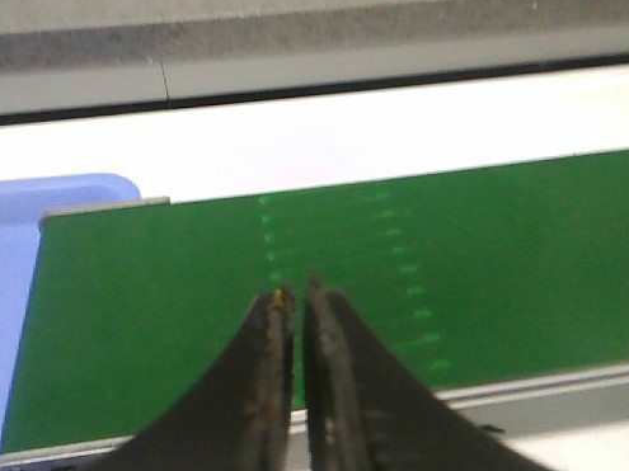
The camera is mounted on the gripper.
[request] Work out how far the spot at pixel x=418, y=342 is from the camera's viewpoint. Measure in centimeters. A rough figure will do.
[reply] 33
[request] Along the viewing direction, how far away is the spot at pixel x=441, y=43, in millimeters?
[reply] 562
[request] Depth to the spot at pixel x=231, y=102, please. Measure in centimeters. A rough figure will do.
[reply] 57
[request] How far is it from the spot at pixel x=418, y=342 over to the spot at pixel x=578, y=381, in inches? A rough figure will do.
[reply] 3
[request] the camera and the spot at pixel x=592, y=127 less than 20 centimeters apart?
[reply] No
